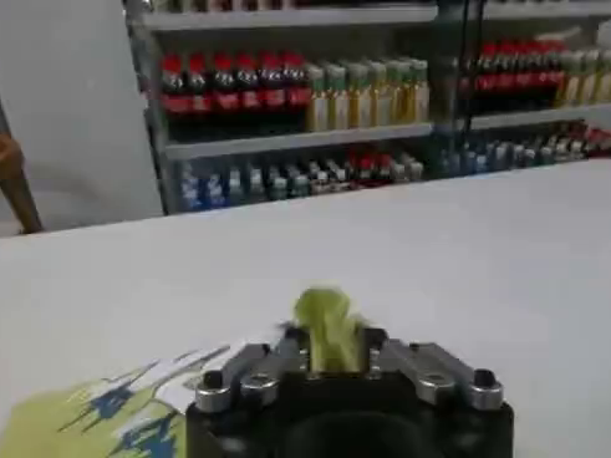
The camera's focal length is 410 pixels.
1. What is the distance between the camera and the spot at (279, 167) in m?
1.54
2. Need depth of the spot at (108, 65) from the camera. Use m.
1.61
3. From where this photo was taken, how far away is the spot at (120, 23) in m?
1.56
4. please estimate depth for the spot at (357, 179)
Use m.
1.43
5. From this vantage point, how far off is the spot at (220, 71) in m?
1.23
